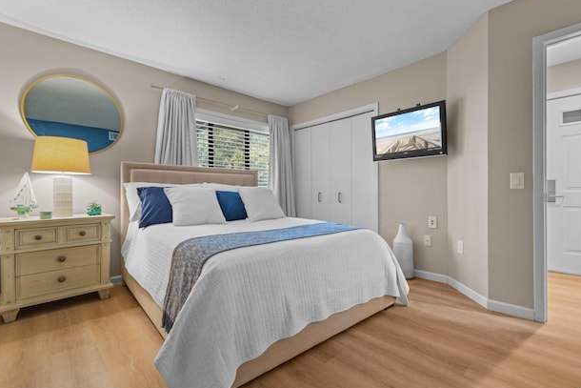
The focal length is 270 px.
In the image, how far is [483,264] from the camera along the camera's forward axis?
2.36 m

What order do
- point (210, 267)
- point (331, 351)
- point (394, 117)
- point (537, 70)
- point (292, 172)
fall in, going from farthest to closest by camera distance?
point (292, 172) → point (394, 117) → point (537, 70) → point (331, 351) → point (210, 267)

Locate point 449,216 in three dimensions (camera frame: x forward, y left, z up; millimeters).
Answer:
(2907, -1751, -252)

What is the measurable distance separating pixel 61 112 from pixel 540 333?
455cm

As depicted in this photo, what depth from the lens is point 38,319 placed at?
7.19 feet

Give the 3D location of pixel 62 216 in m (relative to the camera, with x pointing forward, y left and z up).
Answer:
(2.48, 2.08, -0.21)

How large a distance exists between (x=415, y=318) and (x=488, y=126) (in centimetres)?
177

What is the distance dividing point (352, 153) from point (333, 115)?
68 cm

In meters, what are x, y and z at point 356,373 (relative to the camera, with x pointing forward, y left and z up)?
(1.50, -0.38, -1.01)

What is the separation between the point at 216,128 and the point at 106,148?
4.73 ft

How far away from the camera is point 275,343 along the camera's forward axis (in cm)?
151

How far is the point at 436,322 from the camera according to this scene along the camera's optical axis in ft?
6.77

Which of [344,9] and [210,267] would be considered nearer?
[210,267]

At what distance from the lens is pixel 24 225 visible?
219 centimetres

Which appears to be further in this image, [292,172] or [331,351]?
[292,172]

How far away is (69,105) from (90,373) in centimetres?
253

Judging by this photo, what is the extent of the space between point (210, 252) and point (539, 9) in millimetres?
3027

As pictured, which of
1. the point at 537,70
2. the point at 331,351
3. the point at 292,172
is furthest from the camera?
the point at 292,172

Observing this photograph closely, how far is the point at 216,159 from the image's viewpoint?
3.98 m

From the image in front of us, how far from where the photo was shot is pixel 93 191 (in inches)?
115

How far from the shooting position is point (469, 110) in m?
2.58

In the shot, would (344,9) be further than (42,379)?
Yes

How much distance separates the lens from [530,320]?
6.77 ft
